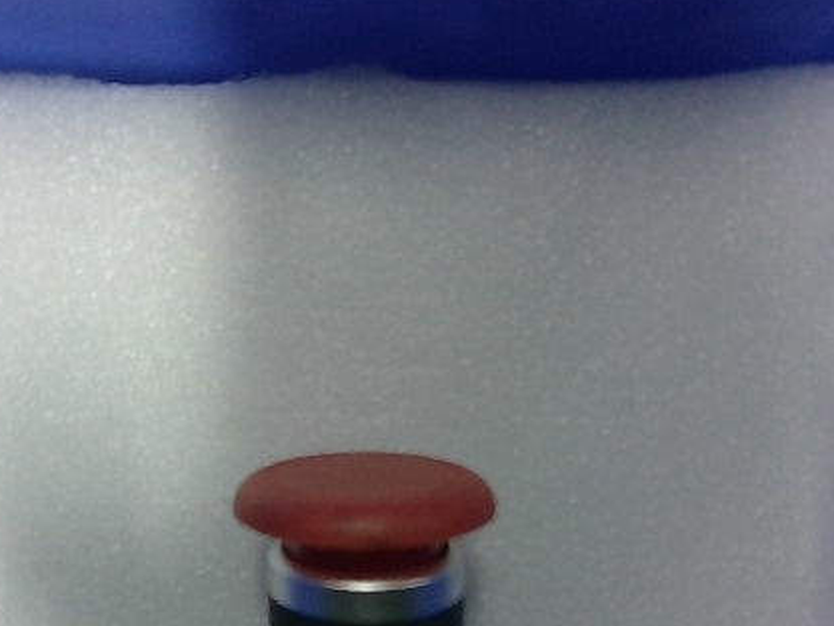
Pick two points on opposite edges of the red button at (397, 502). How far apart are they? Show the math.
Actual span ≈ 4.0 cm
Edge pixels: (235, 511), (492, 497)
Span in pixels = sqrt((492 - 235)^2 + (511 - 497)^2) = 257 px
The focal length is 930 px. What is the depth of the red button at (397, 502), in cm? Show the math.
Distance = focal length * actual span / span in pixels = 930 * 4.0 / 257 = 14.5 cm
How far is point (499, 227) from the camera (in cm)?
16.0
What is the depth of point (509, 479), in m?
0.165
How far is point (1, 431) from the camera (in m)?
0.162
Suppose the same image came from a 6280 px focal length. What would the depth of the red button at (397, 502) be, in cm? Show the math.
Distance = focal length * actual span / span in pixels = 6280 * 4.0 / 257 = 97.7 cm
